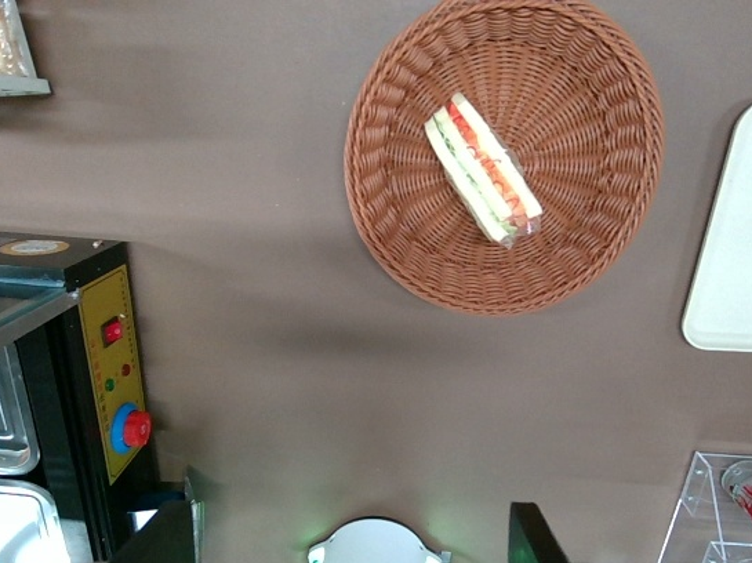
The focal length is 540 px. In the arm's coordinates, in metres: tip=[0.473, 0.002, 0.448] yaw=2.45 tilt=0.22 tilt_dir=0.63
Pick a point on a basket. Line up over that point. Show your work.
Basket: pixel (406, 249)
Where the gripper would land: (403, 238)
Gap right in the picture ≈ 0.003 m
Gap up in the picture ≈ -0.010 m
Picture right, in the arm's axes = (cos(yaw), sin(yaw)) = (cos(2.45), sin(2.45)) = (-0.770, 0.638)
Picture up, in the arm's axes = (-sin(yaw), cos(yaw)) = (-0.638, -0.770)
Move = gap right × picture right + gap up × picture up = 0.003 × (-0.770, 0.638) + (-0.010) × (-0.638, -0.770) = (0.004, 0.010) m
Target = tip + move = (0.473, 0.002) + (0.004, 0.010) = (0.477, 0.012) m
Length of the move = √(0.004² + 0.010²) = 0.011 m
Lined up before moving (within 0.02 m)? 0.011 < 0.02, so yes
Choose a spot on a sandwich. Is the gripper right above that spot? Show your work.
Sandwich: pixel (482, 169)
Where the gripper would land: (403, 238)
Gap right in the picture ≈ 0.071 m
Gap up in the picture ≈ 0.074 m
Picture right, in the arm's axes = (cos(yaw), sin(yaw)) = (cos(2.45), sin(2.45)) = (-0.770, 0.638)
Picture up, in the arm's axes = (-sin(yaw), cos(yaw)) = (-0.638, -0.770)
Move = gap right × picture right + gap up × picture up = 0.071 × (-0.770, 0.638) + 0.074 × (-0.638, -0.770) = (-0.102, -0.012) m
Target = tip + move = (0.473, 0.002) + (-0.102, -0.012) = (0.371, -0.010) m
Length of the move = √((-0.102)² + (-0.012)²) = 0.103 m
Lined up (within 0.02 m)? 0.103 ≥ 0.02, so no
